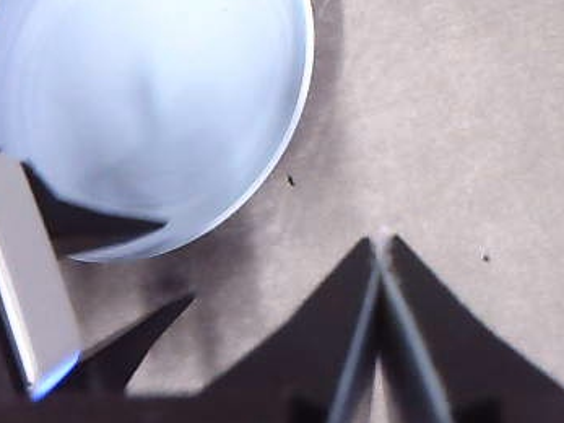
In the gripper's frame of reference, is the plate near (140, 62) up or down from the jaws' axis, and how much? down: 1.8 inches
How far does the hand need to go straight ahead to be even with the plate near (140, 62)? about 10.5 inches
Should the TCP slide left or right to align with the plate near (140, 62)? left
